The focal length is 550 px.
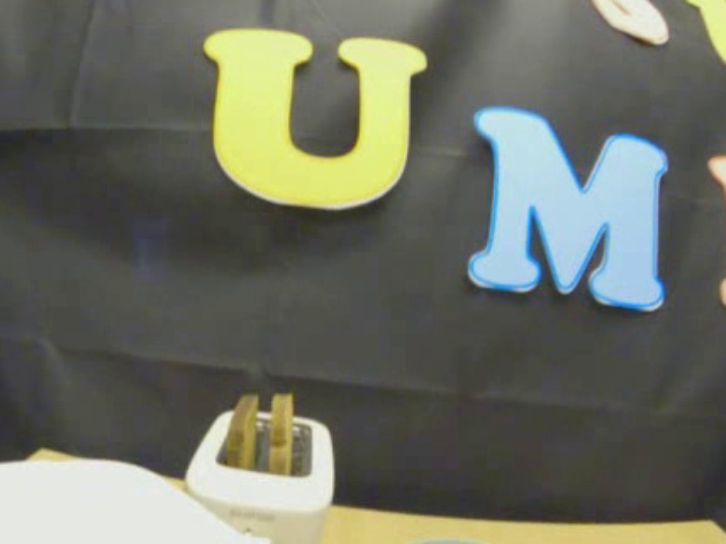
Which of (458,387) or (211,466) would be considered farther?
(458,387)

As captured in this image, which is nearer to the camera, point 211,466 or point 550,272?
point 211,466

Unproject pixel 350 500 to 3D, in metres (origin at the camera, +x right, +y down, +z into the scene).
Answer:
(0.004, 0.391, 0.774)

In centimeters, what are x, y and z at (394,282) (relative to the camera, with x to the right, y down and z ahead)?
(4.6, 1.6, 78.6)

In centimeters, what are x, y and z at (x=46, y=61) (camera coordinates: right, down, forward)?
(-51.6, -45.4, 78.6)

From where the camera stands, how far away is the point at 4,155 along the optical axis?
0.762 meters

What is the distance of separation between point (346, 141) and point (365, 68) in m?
0.140

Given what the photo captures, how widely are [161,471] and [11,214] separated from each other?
553 millimetres

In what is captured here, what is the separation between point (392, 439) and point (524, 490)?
0.823ft

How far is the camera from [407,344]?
2.571 ft

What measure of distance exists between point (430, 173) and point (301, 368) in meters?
0.376

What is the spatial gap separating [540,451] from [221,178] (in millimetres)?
677

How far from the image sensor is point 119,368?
753 mm

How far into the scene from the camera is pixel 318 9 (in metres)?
0.816

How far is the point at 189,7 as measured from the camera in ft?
2.659

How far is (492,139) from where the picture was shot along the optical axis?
2.632 ft

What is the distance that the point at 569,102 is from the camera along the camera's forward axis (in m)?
0.816

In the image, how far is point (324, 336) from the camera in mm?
779

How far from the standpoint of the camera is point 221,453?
482mm

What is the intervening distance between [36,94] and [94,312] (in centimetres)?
46.4
